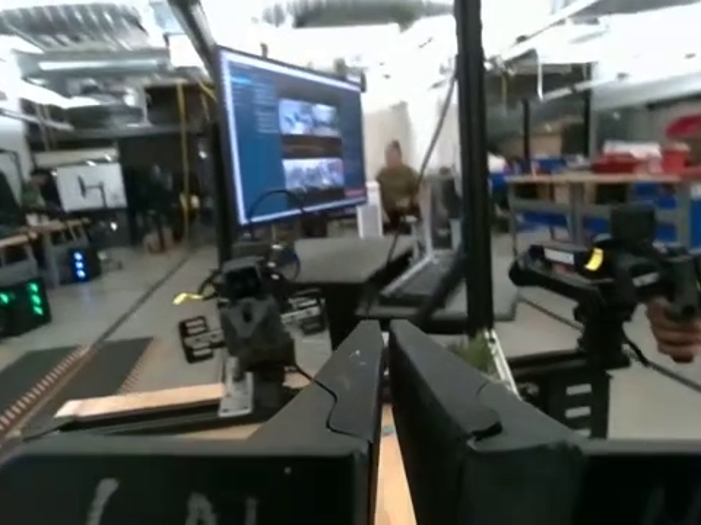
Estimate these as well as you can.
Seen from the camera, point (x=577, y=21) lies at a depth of 518.0 centimetres.
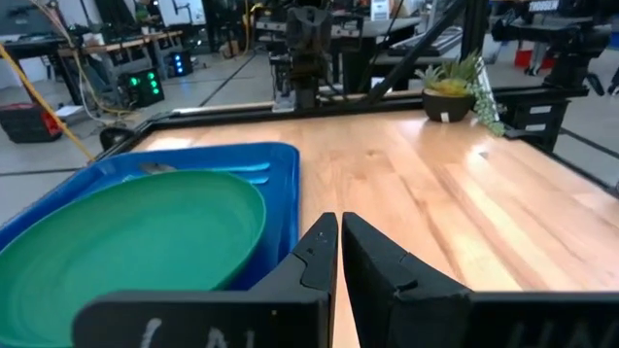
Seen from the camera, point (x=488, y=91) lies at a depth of 62.4 centimetres.
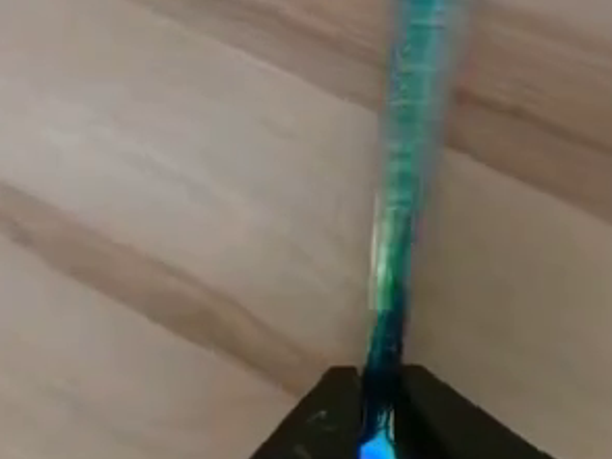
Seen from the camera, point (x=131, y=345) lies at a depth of 11.6 centimetres.
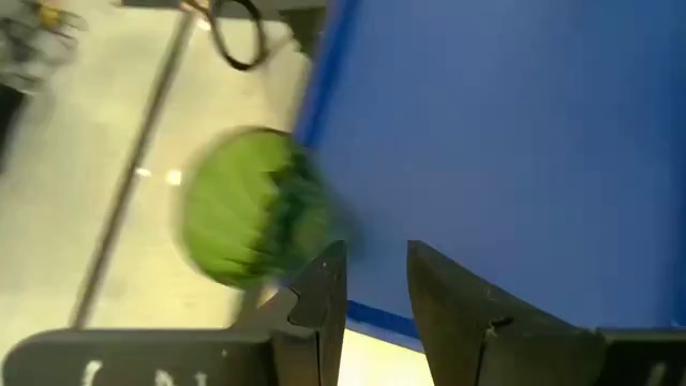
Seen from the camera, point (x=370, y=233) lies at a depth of 33.1 centimetres.
